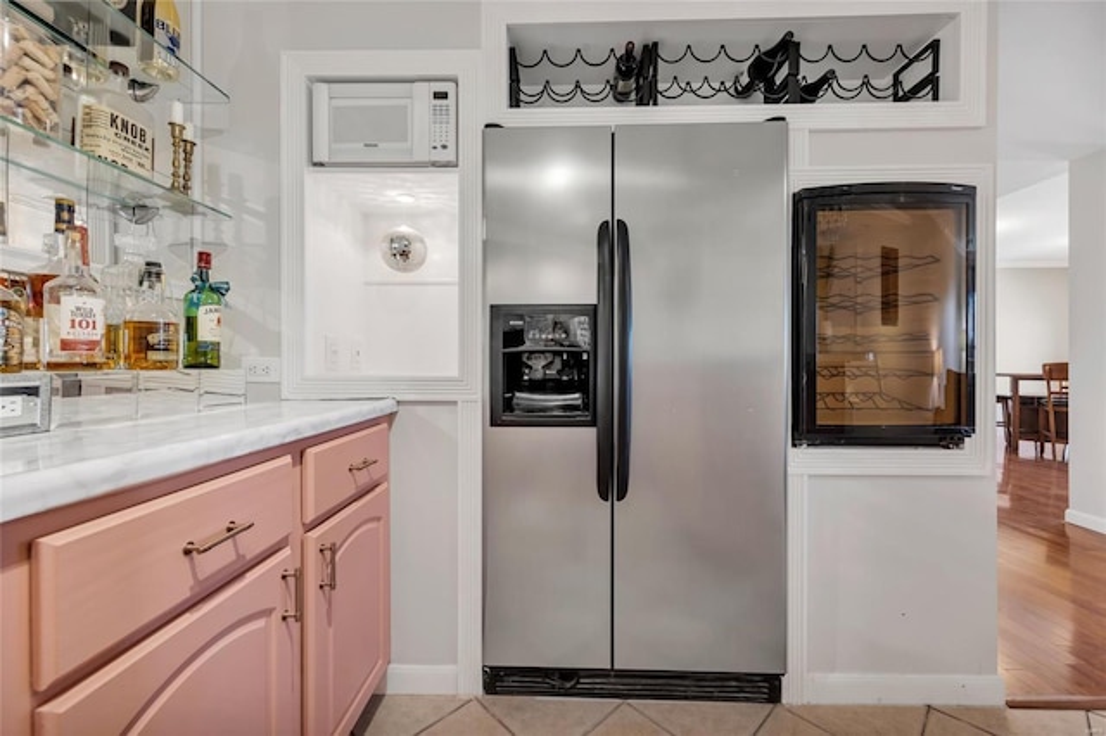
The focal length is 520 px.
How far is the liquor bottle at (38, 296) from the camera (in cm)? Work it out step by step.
Opposite edges: (56, 225), (26, 368)
Real size: about 32.2 cm
Size in pixels = sqrt((56 - 26)^2 + (368 - 225)^2) = 146 px
Depth = focal length * real size / size in pixels = 520 * 32.2 / 146 = 114.7 cm
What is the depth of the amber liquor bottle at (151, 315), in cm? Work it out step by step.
Opposite edges: (151, 261), (150, 370)
Real size: about 28.9 cm
Size in pixels = sqrt((151 - 150)^2 + (370 - 261)^2) = 109 px
Depth = focal length * real size / size in pixels = 520 * 28.9 / 109 = 137.9 cm
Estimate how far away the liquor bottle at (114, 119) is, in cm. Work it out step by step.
Opposite edges: (114, 60), (114, 164)
Real size: about 26.5 cm
Size in pixels = 164 - 60 = 104 px
Depth = focal length * real size / size in pixels = 520 * 26.5 / 104 = 132.5 cm
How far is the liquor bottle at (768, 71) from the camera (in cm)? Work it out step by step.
Opposite edges: (788, 31), (775, 102)
Real size: about 25.6 cm
Size in pixels = sqrt((788 - 775)^2 + (102 - 31)^2) = 72 px
Depth = focal length * real size / size in pixels = 520 * 25.6 / 72 = 184.9 cm
